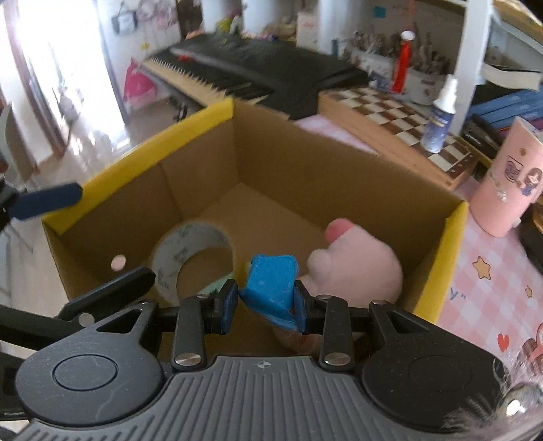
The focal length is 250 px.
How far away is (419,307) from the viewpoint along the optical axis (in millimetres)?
113

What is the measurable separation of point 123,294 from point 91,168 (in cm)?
212.1

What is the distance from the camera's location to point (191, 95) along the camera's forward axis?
51.7 centimetres

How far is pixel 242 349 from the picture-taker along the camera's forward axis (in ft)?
0.630

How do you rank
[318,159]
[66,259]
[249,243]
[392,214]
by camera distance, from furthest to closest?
[249,243]
[318,159]
[392,214]
[66,259]

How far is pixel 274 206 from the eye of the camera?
11.49 inches

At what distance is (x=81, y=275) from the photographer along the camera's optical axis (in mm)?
158

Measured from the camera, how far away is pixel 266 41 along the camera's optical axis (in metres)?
0.656

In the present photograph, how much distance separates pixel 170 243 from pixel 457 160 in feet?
1.289

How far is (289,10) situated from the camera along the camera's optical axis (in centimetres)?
75.6

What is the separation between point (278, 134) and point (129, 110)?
95.22 inches

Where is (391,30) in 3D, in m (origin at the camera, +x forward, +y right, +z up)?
(0.508, 0.386, 0.580)

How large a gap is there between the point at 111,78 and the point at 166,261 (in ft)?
7.838

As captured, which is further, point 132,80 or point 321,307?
point 132,80

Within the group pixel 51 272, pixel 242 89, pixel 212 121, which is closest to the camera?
pixel 212 121

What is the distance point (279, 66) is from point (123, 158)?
49.8 cm

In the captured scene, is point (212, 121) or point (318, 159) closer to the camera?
point (318, 159)

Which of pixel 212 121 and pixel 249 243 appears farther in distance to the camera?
pixel 249 243

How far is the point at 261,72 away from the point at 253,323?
1.764 feet

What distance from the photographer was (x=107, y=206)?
184 mm

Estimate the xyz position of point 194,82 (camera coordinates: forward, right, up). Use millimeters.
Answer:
(561, -171, 365)

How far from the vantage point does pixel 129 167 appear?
185mm

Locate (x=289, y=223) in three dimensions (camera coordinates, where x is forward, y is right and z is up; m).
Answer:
(0.277, 0.030, 0.002)
